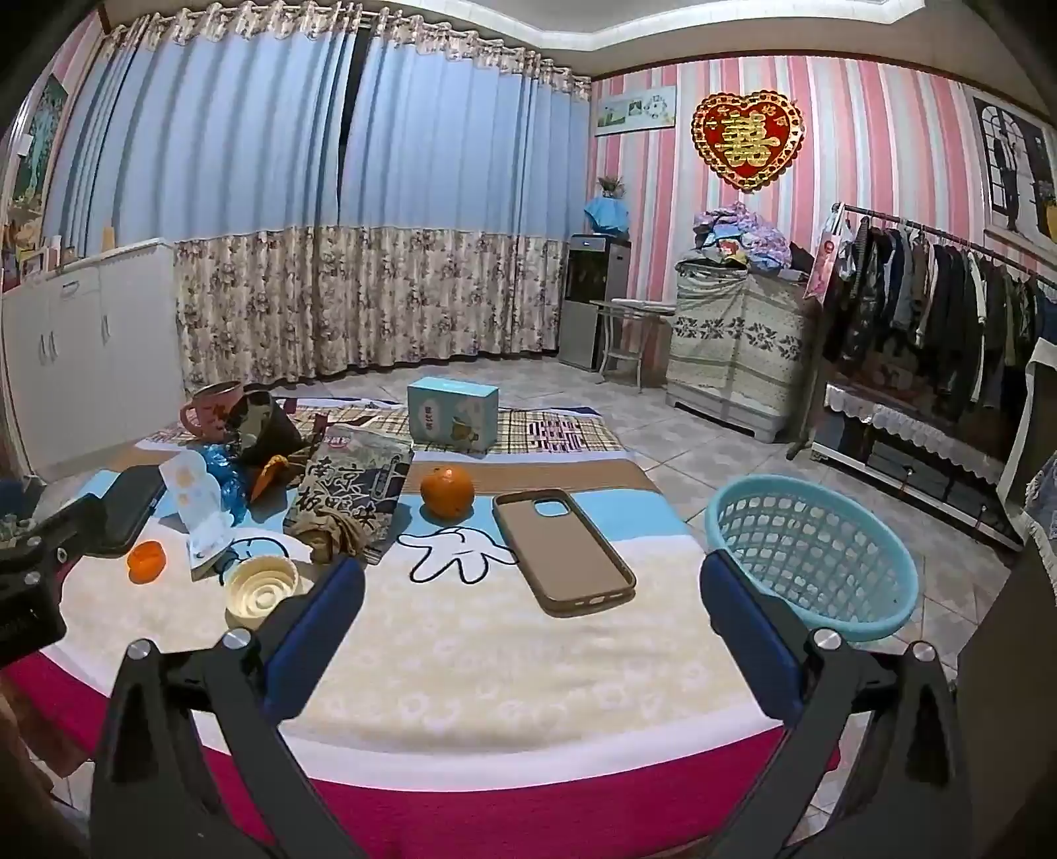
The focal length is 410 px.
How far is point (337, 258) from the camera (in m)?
2.066
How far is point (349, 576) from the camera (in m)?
0.093
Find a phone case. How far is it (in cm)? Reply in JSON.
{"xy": [570, 565], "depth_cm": 30.3}
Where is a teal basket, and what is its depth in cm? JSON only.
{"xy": [805, 544], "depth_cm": 41.0}
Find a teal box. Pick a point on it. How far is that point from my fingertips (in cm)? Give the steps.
Where the fingertips would meet: pixel (533, 545), depth ≈ 12.9 cm
Teal box: pixel (453, 413), depth ≈ 48.4 cm
Forward = object depth − fingertip depth = 48.4 − 12.9 = 35.5 cm
Right of the fingertips ≈ -9.3 cm
Down from the fingertips ≈ -6.1 cm
Distance = √(forward² + right² + down²) = √(35.5² + (-9.3)² + (-6.1)²) = 37.2 cm
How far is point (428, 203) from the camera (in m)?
2.310
